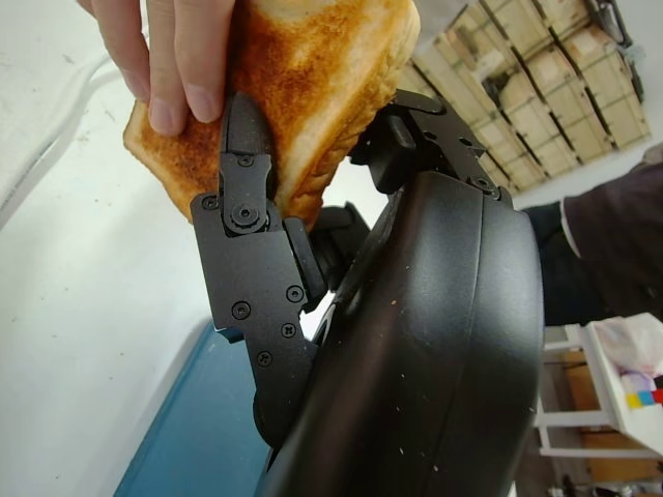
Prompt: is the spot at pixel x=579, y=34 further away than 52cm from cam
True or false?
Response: True

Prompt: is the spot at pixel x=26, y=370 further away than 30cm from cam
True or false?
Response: False

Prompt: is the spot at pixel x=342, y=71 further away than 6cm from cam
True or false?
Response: True

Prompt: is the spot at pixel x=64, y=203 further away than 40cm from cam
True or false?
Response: False

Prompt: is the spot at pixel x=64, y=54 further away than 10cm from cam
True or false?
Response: True

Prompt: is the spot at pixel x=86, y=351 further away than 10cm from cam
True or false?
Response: True

